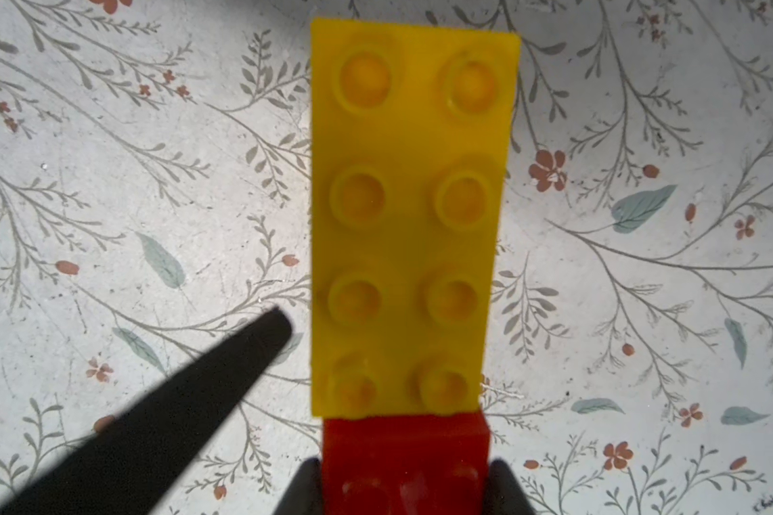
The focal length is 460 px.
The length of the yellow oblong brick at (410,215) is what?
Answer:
2.5 in or so.
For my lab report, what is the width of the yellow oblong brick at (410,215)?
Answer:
Something like 1.2 in.
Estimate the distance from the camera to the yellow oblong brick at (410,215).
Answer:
That's 3.0 in.
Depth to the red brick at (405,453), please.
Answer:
Depth: 3.3 in.
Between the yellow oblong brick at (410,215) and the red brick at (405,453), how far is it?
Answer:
That's roughly 1.6 in.
